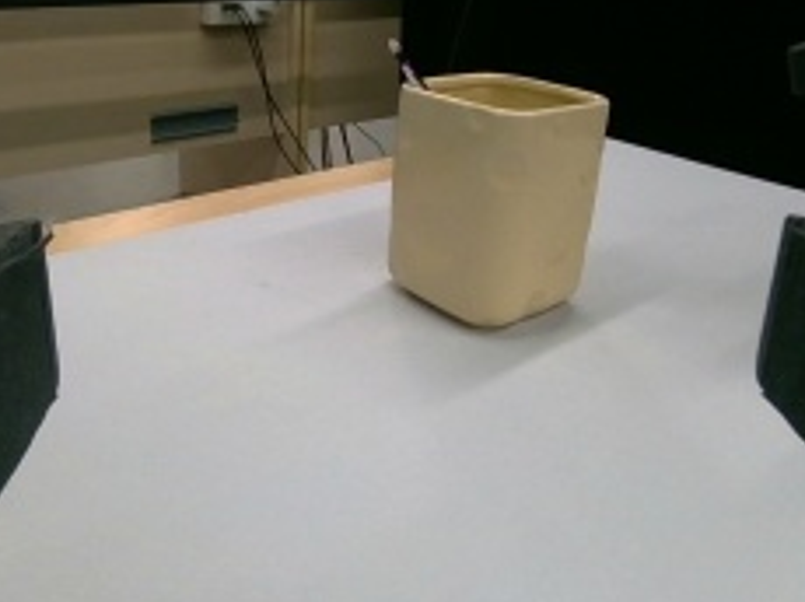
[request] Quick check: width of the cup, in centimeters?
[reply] Something like 9.5 centimeters.
